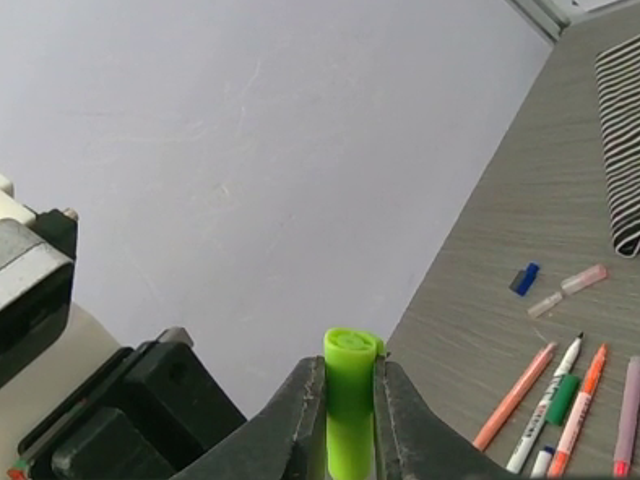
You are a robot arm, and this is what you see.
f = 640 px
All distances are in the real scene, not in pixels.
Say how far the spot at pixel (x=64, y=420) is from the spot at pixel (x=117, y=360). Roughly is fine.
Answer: about 29 mm
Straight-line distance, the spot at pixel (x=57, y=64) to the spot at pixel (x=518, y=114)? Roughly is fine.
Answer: about 543 mm
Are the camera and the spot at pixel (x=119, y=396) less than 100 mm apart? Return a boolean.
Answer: false
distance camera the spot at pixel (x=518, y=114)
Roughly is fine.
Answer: about 817 mm
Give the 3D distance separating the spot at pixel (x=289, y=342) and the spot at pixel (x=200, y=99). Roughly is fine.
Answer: about 308 mm
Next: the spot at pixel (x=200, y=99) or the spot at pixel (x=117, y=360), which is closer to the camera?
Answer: the spot at pixel (x=117, y=360)
